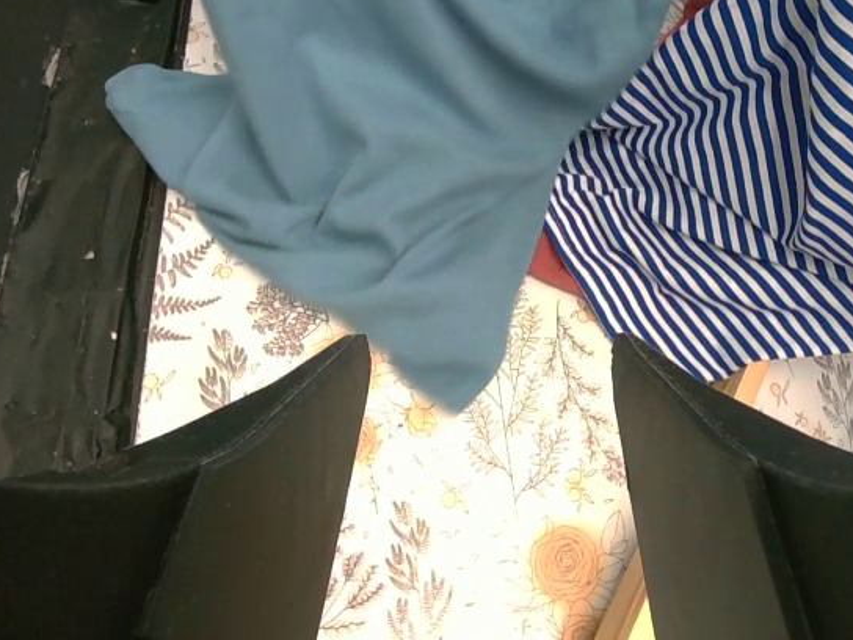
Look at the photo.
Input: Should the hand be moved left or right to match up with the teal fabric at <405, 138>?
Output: left
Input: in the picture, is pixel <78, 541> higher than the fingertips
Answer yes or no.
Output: No
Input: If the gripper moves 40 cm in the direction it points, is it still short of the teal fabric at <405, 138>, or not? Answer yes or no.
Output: No
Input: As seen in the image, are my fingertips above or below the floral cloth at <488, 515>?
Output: Above
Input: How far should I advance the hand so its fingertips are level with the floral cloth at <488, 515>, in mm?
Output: 38
